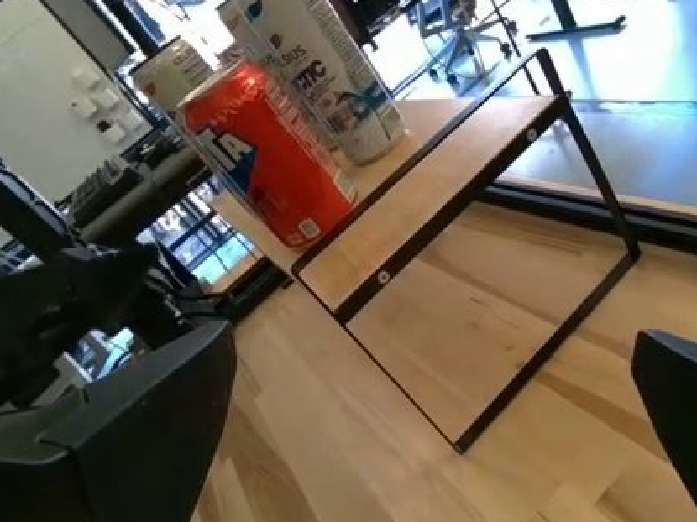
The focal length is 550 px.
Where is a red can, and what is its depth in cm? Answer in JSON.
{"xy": [239, 114], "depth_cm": 32.5}
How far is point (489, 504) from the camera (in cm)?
33.0
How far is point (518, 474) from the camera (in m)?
0.334
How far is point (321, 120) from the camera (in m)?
0.419
